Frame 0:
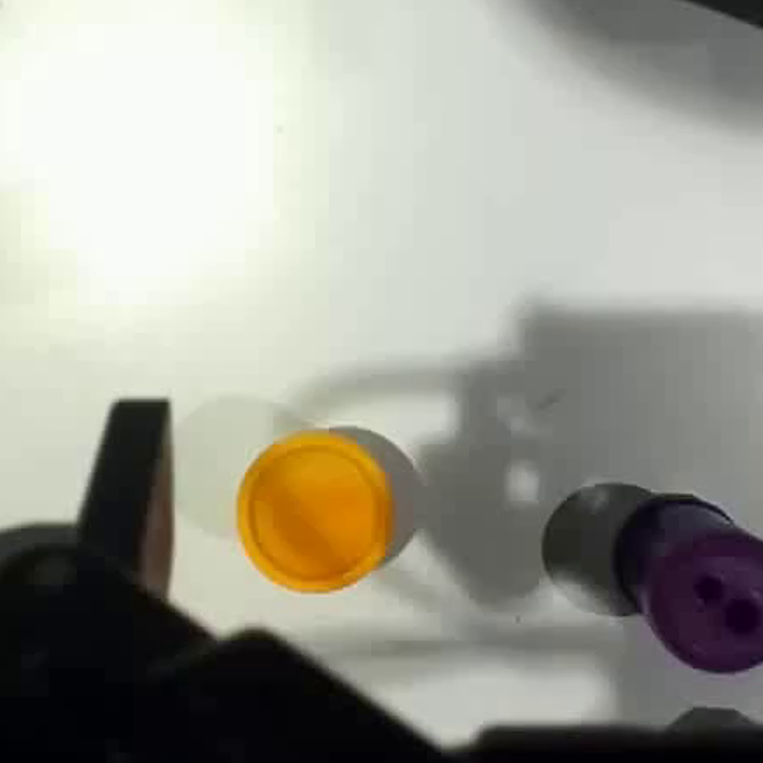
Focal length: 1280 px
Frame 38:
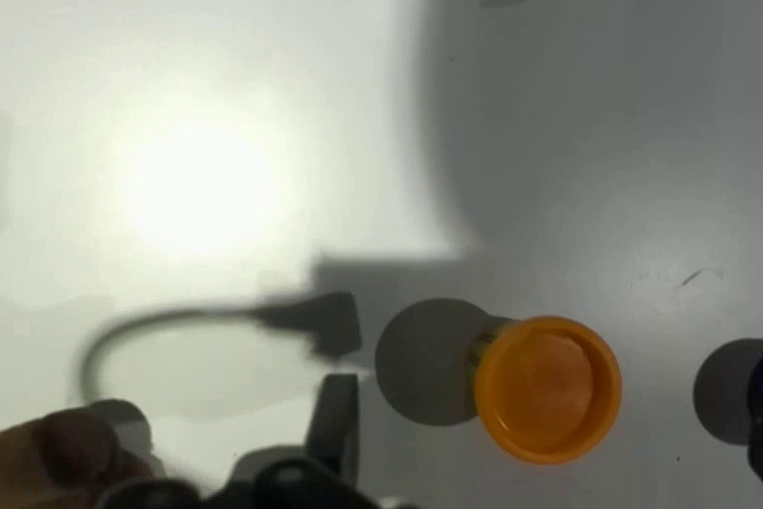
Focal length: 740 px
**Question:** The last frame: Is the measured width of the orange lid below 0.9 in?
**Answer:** No.

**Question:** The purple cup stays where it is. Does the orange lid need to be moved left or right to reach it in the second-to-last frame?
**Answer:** Right.

